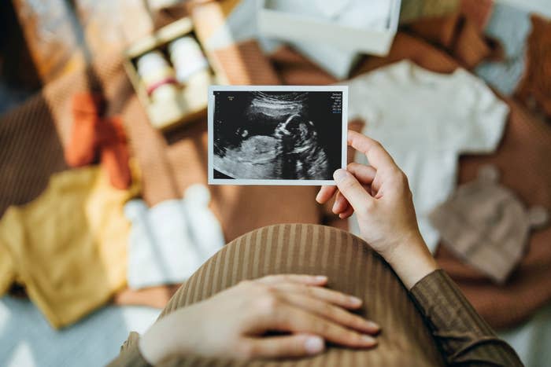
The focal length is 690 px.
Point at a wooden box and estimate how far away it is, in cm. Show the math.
Location: (186, 92)
Edges: (157, 31), (183, 123)
Apparent span = √((183 - 157)² + (123 - 31)²) = 96 px
True span ≈ 14.6 cm
Distance from the camera = focal length × true span / apparent span = 690 × 14.6 / 96 = 104.9 cm
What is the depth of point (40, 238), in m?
1.020
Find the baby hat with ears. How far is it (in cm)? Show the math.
Location: (487, 224)
Edges: (454, 194), (522, 255)
Apparent span = √((522 - 454)² + (255 - 194)²) = 91 px
True span ≈ 13.6 cm
Distance from the camera = focal length × true span / apparent span = 690 × 13.6 / 91 = 103.1 cm
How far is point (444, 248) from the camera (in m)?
1.026
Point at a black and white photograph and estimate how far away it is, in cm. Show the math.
Location: (276, 134)
Edges: (208, 137), (345, 130)
Apparent span = √((345 - 208)² + (137 - 130)²) = 137 px
True span ≈ 15.3 cm
Distance from the camera = focal length × true span / apparent span = 690 × 15.3 / 137 = 77.1 cm
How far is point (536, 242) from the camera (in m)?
1.020
